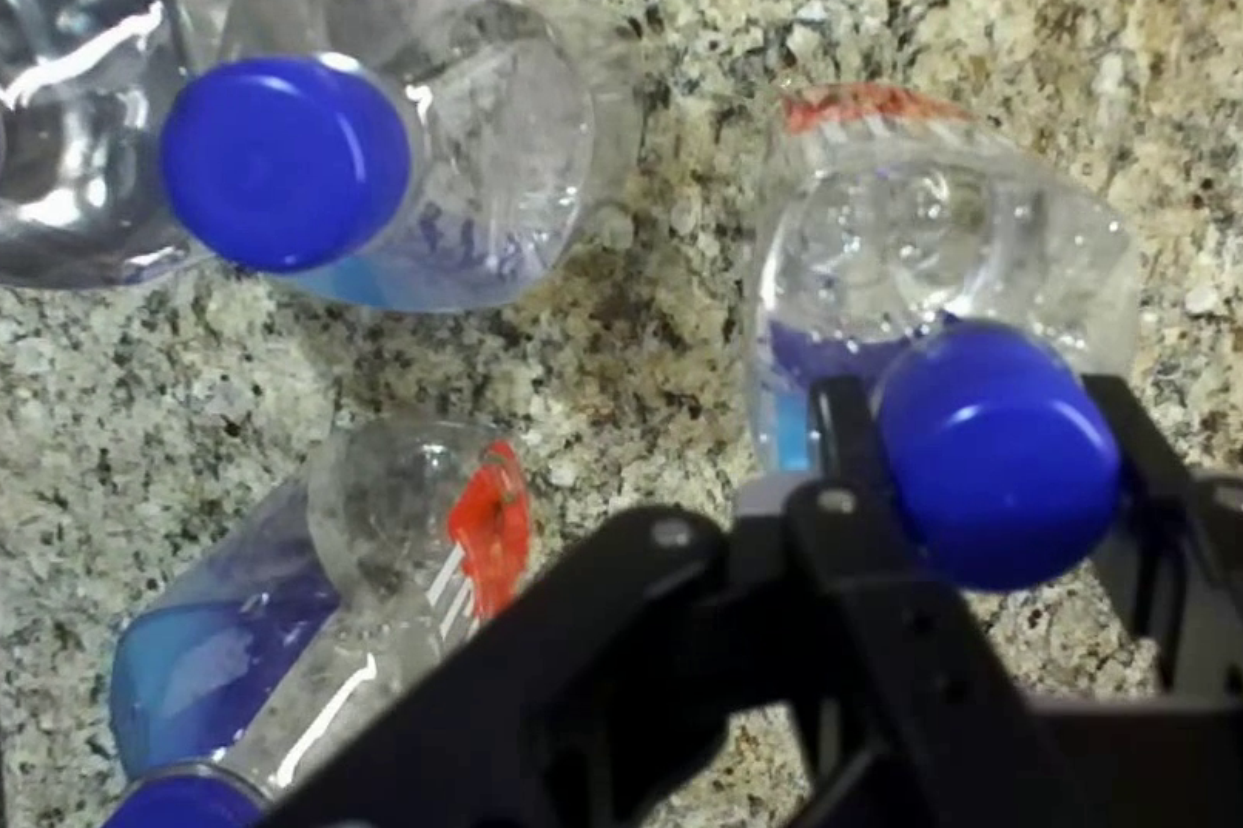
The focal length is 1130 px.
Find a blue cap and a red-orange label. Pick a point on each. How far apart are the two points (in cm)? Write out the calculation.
Blue cap: at (282, 128), depth ≈ 15.3 cm
Red-orange label: at (489, 514), depth ≈ 30.7 cm
Offset across the image ≈ 7.5 cm
Depth offset = 30.7 - 15.3 = 15.4 cm
Total distance = sqrt(offset across the image^2 + depth offset^2) = sqrt(7.5^2 + 15.4^2) = 17.1 cm
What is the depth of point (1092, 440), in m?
0.139
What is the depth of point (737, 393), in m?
0.353
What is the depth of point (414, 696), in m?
0.096
